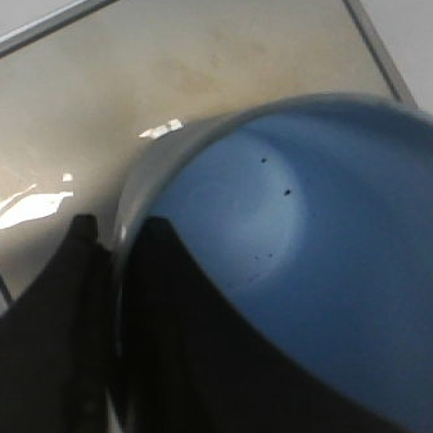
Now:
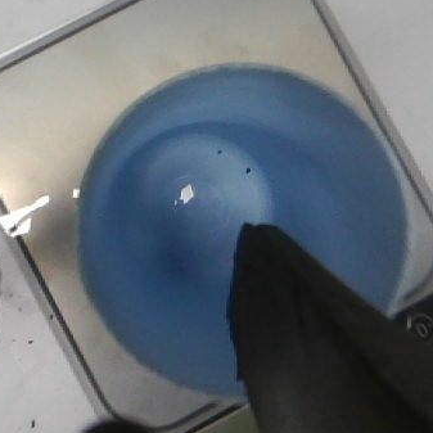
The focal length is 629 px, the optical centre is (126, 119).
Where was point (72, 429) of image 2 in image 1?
out of view
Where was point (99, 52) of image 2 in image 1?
[91, 47]
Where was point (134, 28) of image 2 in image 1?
[132, 21]
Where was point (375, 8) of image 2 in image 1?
[405, 2]
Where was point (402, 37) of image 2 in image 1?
out of view
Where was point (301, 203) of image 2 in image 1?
[335, 238]
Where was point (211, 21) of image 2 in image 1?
[221, 13]
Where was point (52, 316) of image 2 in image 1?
hidden
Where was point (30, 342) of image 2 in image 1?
hidden
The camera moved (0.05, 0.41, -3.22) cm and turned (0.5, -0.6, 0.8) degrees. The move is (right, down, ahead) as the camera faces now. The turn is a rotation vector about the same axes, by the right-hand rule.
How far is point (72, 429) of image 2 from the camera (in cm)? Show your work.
Match in image 1: out of view, so can't triangulate
Estimated depth ≈ 25.0 cm
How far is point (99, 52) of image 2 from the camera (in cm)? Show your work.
Match in image 1: (91, 47)
Lens distortion: small
Corrected for the turn = (91, 47) rotated by (-0.5, 0.6, -0.8) degrees = (97, 53)
Disparity in x = 97 - 99 = -2 px, too small to triangulate
Estimated depth ≈ 22.6 cm
